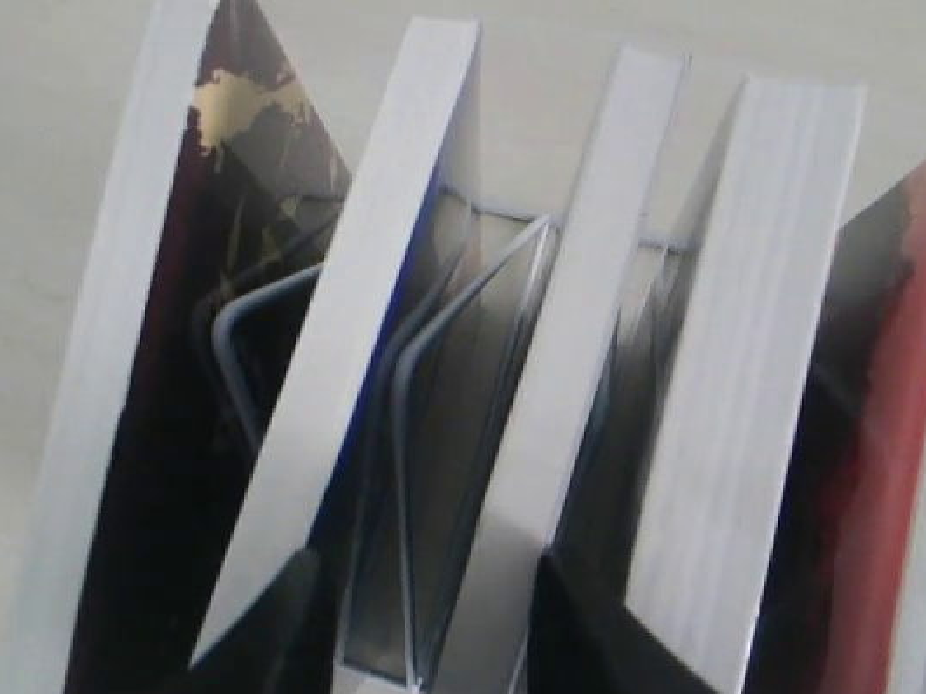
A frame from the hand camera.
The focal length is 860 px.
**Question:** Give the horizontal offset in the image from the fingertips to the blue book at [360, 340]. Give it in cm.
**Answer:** Lining my fingers up with the blue book at [360, 340] takes a sideways move of 1.2 centimetres left.

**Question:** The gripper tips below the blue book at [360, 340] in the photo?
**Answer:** Yes.

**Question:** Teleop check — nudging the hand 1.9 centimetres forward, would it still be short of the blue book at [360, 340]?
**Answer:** Yes.

